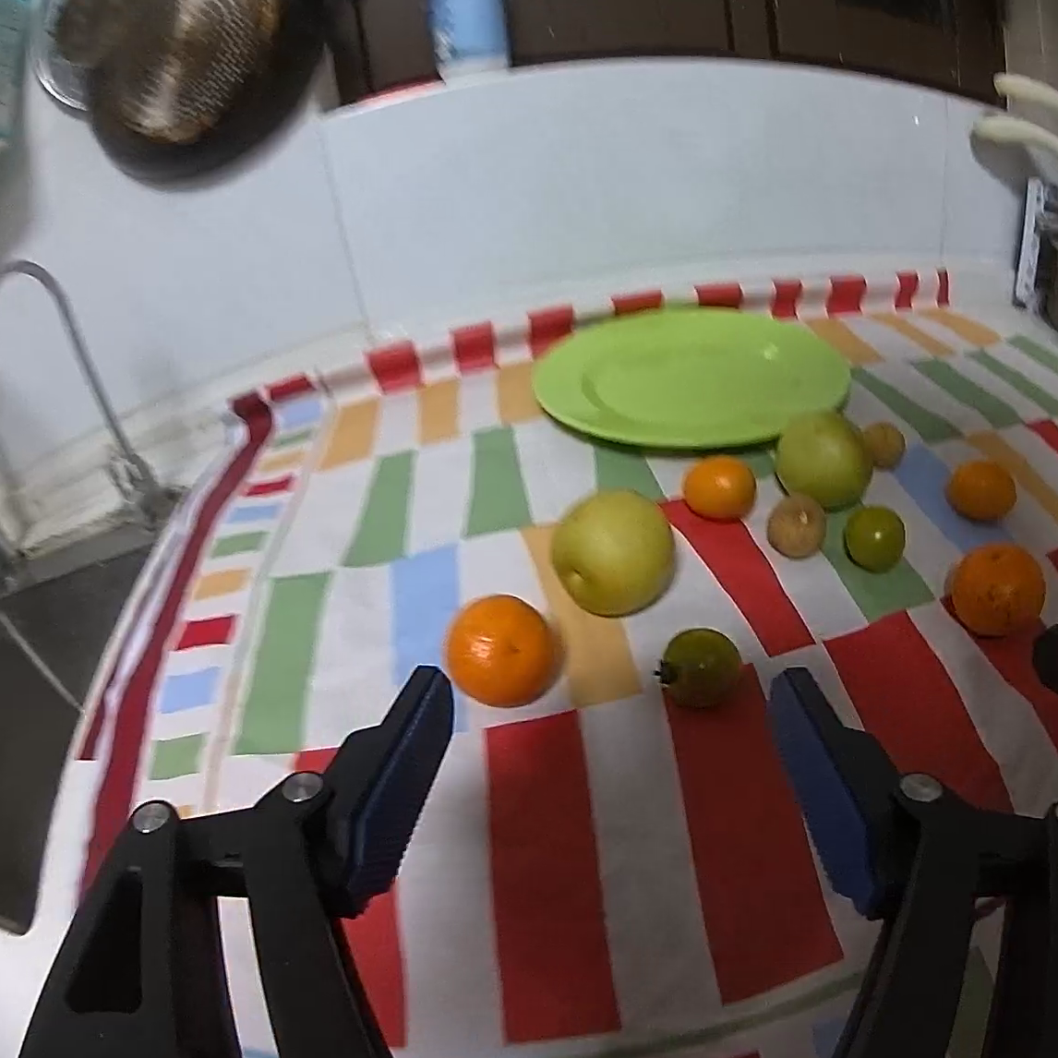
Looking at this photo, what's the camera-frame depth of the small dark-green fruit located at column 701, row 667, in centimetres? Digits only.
18.6
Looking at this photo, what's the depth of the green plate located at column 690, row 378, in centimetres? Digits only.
38.8
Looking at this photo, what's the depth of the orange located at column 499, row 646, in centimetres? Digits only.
18.8
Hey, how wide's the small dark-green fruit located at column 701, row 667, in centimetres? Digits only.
3.0
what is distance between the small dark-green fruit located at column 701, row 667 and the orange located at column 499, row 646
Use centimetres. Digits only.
6.9
